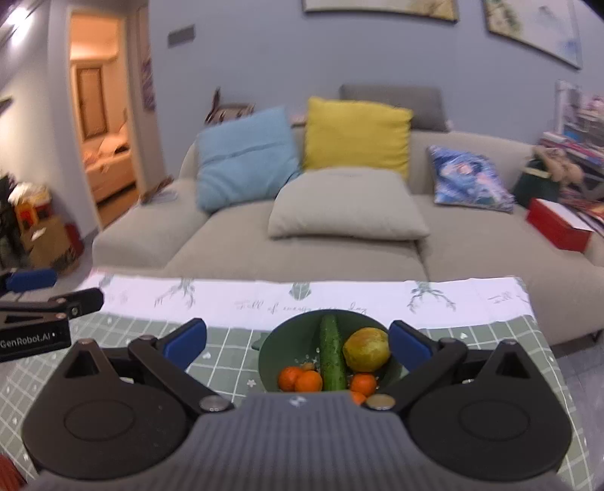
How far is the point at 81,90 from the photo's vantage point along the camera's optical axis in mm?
3192

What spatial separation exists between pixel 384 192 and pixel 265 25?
3.572 ft

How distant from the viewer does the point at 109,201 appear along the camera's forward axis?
9.913 ft

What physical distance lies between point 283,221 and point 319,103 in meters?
0.656

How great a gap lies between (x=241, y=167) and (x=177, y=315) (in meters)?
0.709

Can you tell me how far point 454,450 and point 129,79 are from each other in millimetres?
3359

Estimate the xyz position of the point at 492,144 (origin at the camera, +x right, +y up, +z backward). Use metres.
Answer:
(0.957, 0.543, -1.076)

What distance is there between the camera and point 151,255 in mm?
800

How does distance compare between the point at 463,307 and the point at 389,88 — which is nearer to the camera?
the point at 463,307

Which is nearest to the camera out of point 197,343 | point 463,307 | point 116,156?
point 197,343

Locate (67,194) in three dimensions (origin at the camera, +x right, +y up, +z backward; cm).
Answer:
(-188.1, 49.2, -170.2)

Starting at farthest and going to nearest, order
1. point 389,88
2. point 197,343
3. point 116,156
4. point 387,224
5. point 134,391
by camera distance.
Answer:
point 116,156
point 389,88
point 387,224
point 197,343
point 134,391

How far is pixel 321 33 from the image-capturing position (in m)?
1.082

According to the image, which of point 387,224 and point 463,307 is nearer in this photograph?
point 463,307

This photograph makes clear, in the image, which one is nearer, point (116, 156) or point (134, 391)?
point (134, 391)

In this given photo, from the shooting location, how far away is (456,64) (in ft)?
3.400

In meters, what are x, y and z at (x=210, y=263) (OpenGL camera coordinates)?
(-0.243, -0.025, -0.759)

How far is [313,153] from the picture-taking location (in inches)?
44.07

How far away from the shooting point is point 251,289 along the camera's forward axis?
0.647 metres

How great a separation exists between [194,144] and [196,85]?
386 mm

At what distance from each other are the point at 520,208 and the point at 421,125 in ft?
1.917

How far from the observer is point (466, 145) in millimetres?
1096

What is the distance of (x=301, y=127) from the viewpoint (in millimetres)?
1208
